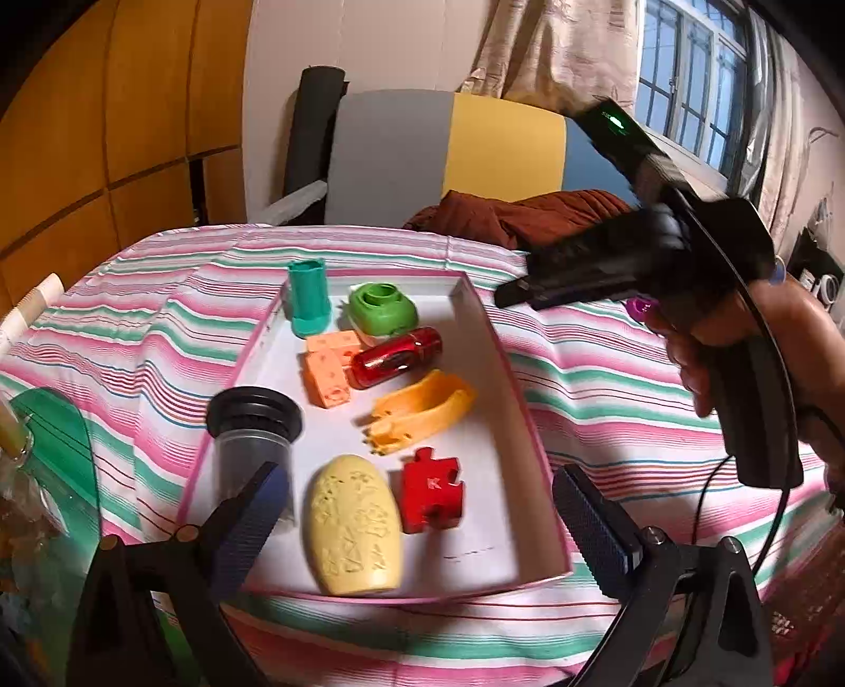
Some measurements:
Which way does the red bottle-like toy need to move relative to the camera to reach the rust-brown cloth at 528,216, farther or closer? Farther
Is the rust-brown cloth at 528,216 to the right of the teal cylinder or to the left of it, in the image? Right
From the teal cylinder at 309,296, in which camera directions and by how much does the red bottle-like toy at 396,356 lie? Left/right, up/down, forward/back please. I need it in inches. Right: 3.2 inches, down: 2.2 inches, back: 1.7 inches
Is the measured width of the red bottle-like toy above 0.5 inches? Yes
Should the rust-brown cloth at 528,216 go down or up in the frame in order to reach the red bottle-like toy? Down
